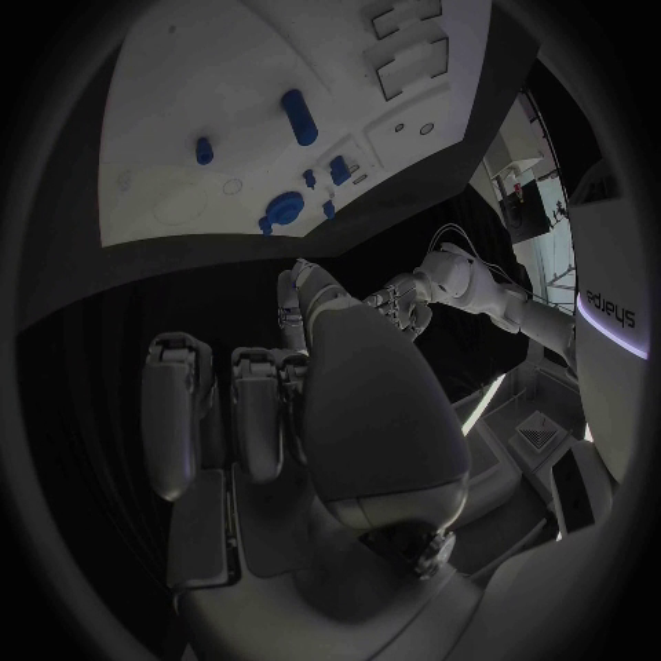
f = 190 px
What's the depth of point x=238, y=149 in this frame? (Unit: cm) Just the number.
12.1
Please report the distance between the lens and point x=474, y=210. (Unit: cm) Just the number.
100.4
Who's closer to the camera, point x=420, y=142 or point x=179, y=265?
point x=420, y=142
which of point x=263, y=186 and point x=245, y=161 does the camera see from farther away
point x=263, y=186
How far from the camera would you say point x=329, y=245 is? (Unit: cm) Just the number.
64.1
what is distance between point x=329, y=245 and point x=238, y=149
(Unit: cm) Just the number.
54.1
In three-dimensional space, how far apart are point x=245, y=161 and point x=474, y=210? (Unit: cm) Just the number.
158.8
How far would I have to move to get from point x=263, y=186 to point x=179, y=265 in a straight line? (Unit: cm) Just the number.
19.1
